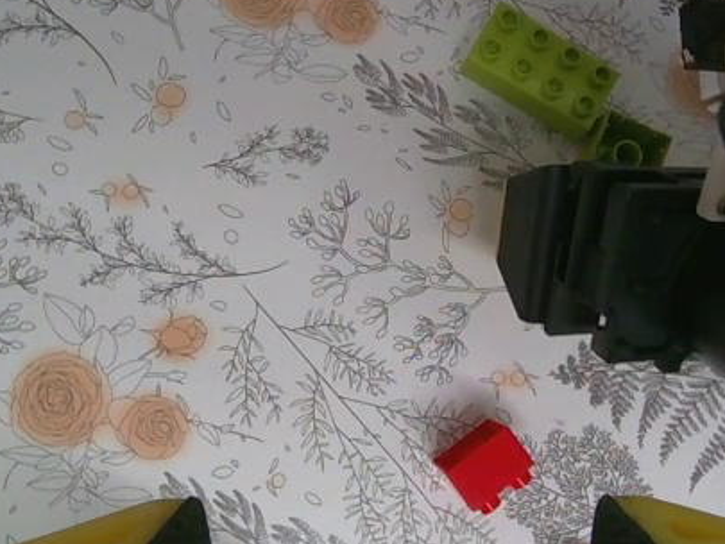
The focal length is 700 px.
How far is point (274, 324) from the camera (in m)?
0.304
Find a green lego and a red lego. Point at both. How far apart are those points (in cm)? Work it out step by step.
Green lego: pixel (550, 77), depth ~ 30.5 cm
Red lego: pixel (486, 462), depth ~ 27.5 cm
Difference across the image ~ 16.4 cm
Depth difference = 30.5 - 27.5 = 3.0 cm
Distance = sqrt(difference across the image**2 + depth difference**2) = sqrt(16.4**2 + 3.0**2) = 16.7 cm
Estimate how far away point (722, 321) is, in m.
0.203
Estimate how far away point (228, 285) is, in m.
0.304
